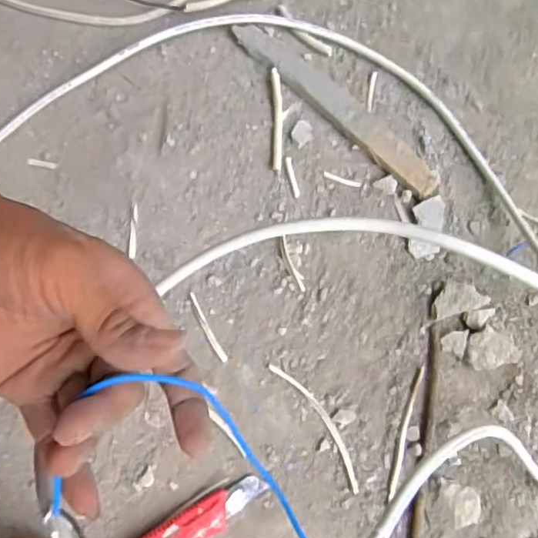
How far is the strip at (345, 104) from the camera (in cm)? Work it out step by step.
Edge pixels: (239, 26), (436, 193)
True size ≈ 26.0 cm
Apparent size = √((436 - 239)² + (193 - 26)²) = 258 px
Focal length ≈ 580 px
Depth = focal length · true size / apparent size = 580 · 26.0 / 258 = 58.4 cm
